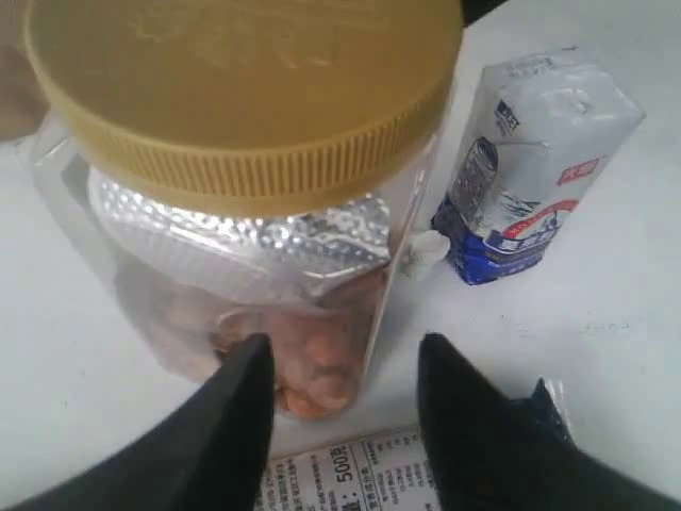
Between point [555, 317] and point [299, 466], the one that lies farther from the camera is point [555, 317].
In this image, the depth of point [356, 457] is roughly 191 mm.
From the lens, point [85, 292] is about 246 mm away.
